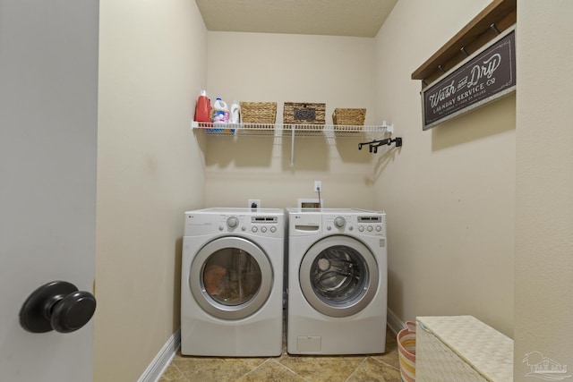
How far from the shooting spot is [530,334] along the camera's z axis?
51 cm

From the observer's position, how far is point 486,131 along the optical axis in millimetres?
1109

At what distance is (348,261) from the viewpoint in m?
1.74

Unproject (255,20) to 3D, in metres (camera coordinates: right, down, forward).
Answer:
(-0.27, -1.52, 2.20)

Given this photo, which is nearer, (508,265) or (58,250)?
(58,250)

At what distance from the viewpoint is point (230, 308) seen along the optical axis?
1.59m

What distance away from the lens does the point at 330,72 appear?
7.94ft

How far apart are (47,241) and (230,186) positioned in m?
2.03

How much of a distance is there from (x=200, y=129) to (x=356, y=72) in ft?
5.22

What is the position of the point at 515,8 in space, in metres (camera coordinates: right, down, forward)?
(0.88, -0.70, 0.95)

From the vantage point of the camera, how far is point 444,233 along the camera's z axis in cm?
137

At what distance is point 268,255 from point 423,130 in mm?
1233

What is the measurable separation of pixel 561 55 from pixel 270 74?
2.21m

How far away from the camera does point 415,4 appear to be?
1689 mm

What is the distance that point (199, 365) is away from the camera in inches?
60.1

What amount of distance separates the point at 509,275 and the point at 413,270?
0.70 m

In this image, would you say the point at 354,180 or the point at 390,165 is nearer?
the point at 390,165

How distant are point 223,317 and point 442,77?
1.86m

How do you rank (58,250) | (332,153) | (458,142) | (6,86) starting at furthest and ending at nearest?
(332,153)
(458,142)
(58,250)
(6,86)

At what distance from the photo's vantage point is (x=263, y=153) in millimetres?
2375

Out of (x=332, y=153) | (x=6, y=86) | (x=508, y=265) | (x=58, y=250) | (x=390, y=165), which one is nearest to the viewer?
(x=6, y=86)

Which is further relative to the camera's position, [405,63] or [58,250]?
[405,63]

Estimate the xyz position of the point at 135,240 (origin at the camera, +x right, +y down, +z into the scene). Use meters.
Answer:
(-0.72, 0.23, 1.18)
